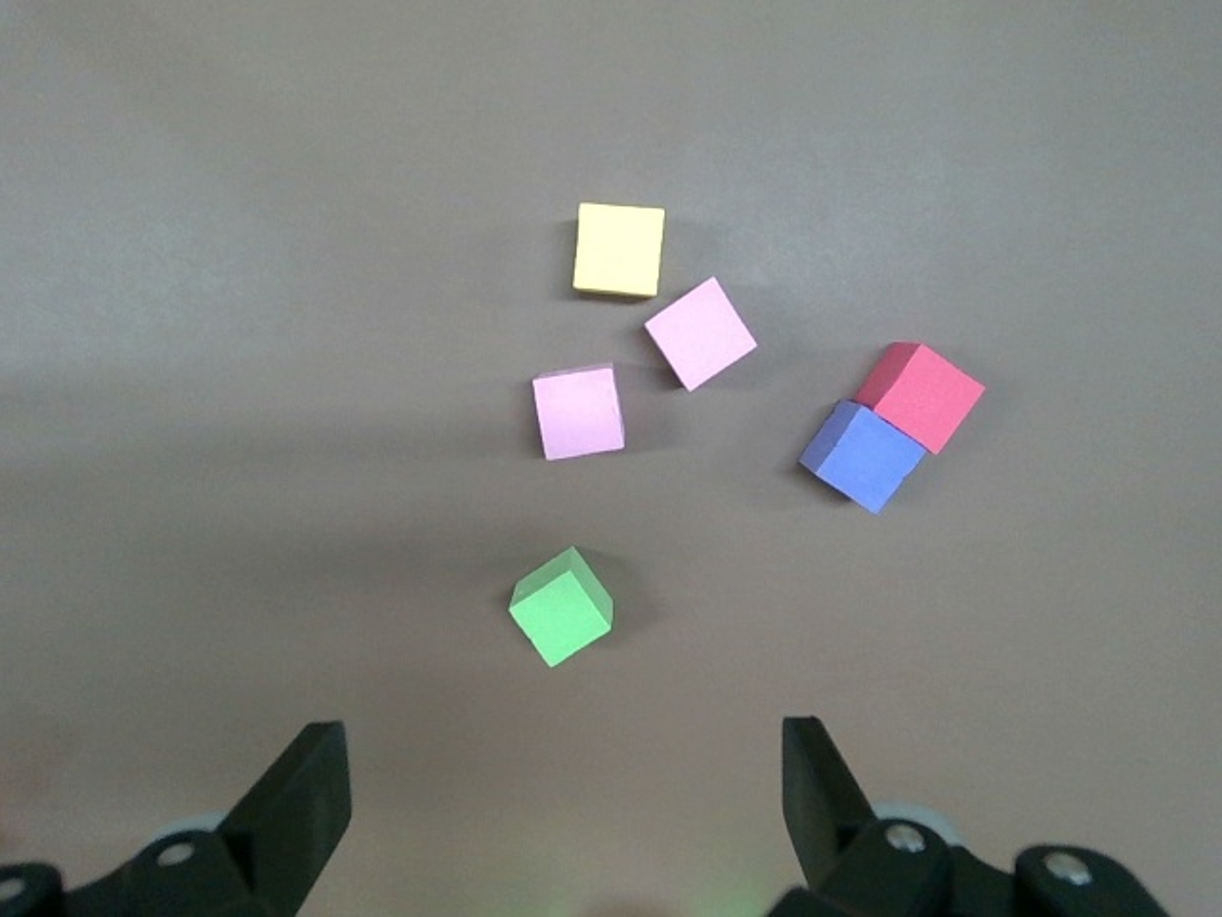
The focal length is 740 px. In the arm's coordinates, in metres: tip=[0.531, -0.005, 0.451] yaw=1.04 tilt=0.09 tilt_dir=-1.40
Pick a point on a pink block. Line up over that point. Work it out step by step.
Pink block: at (697, 333)
Spot straight below the gripper: (633, 438)
Offset right in the picture ≈ 0.050 m
Offset up in the picture ≈ 0.085 m
Picture right, in the arm's axes = (cos(yaw), sin(yaw)) = (cos(1.04), sin(1.04)) = (0.506, 0.862)
Picture up, in the arm's axes = (-sin(yaw), cos(yaw)) = (-0.862, 0.506)
Move = offset right × picture right + offset up × picture up = 0.050 × (0.506, 0.862) + 0.085 × (-0.862, 0.506) = (-0.048, 0.086) m
New position = tip + move = (0.531, -0.005) + (-0.048, 0.086) = (0.483, 0.081) m
Length of the move = √((-0.048)² + 0.086²) = 0.098 m
Lined up before the move (within 0.02 m)? 0.098 ≥ 0.02, so no
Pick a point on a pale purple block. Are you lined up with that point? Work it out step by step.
Pale purple block: at (575, 400)
Spot straight below the gripper: (633, 438)
Offset right in the picture ≈ -0.041 m
Offset up in the picture ≈ 0.038 m
Picture right, in the arm's axes = (cos(yaw), sin(yaw)) = (cos(1.04), sin(1.04)) = (0.506, 0.862)
Picture up, in the arm's axes = (-sin(yaw), cos(yaw)) = (-0.862, 0.506)
Move = offset right × picture right + offset up × picture up = -0.041 × (0.506, 0.862) + 0.038 × (-0.862, 0.506) = (-0.054, -0.016) m
New position = tip + move = (0.531, -0.005) + (-0.054, -0.016) = (0.477, -0.021) m
Length of the move = √((-0.054)² + (-0.016)²) = 0.056 m
Lined up (within 0.02 m)? 0.056 ≥ 0.02, so no
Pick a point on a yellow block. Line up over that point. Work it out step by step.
Yellow block: at (617, 237)
Spot straight below the gripper: (633, 438)
Offset right in the picture ≈ -0.008 m
Offset up in the picture ≈ 0.153 m
Picture right, in the arm's axes = (cos(yaw), sin(yaw)) = (cos(1.04), sin(1.04)) = (0.506, 0.862)
Picture up, in the arm's axes = (-sin(yaw), cos(yaw)) = (-0.862, 0.506)
Move = offset right × picture right + offset up × picture up = -0.008 × (0.506, 0.862) + 0.153 × (-0.862, 0.506) = (-0.136, 0.071) m
New position = tip + move = (0.531, -0.005) + (-0.136, 0.071) = (0.395, 0.066) m
Length of the move = √((-0.136)² + 0.071²) = 0.153 m
Lined up before the move (within 0.02 m)? 0.153 ≥ 0.02, so no
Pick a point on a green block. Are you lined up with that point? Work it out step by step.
Green block: at (562, 602)
Spot straight below the gripper: (633, 438)
Offset right in the picture ≈ -0.054 m
Offset up in the picture ≈ -0.121 m
Picture right, in the arm's axes = (cos(yaw), sin(yaw)) = (cos(1.04), sin(1.04)) = (0.506, 0.862)
Picture up, in the arm's axes = (-sin(yaw), cos(yaw)) = (-0.862, 0.506)
Move = offset right × picture right + offset up × picture up = -0.054 × (0.506, 0.862) + (-0.121) × (-0.862, 0.506) = (0.077, -0.108) m
New position = tip + move = (0.531, -0.005) + (0.077, -0.108) = (0.608, -0.113) m
Length of the move = √(0.077² + (-0.108)²) = 0.133 m
Lined up (within 0.02 m)? 0.133 ≥ 0.02, so no
